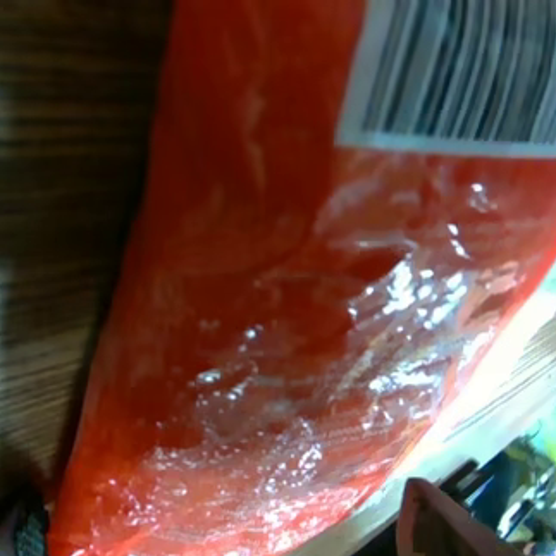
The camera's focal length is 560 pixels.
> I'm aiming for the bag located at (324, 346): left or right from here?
Right
